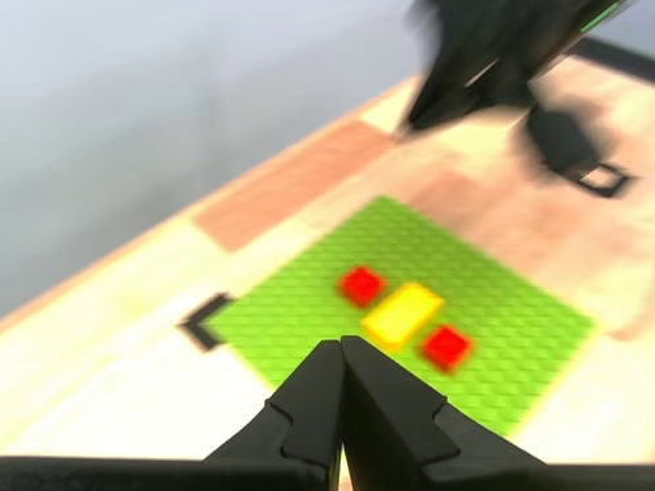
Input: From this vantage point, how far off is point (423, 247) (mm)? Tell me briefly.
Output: 544 mm, roughly.
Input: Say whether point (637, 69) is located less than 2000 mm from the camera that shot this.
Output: no
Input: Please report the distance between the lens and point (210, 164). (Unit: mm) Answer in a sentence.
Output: Point (210, 164) sits about 1304 mm away.
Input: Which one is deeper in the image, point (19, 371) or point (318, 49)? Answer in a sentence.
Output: It would be point (318, 49).
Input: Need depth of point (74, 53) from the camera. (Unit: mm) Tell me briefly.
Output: About 910 mm.
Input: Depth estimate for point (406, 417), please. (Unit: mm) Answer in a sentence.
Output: It's 69 mm away.
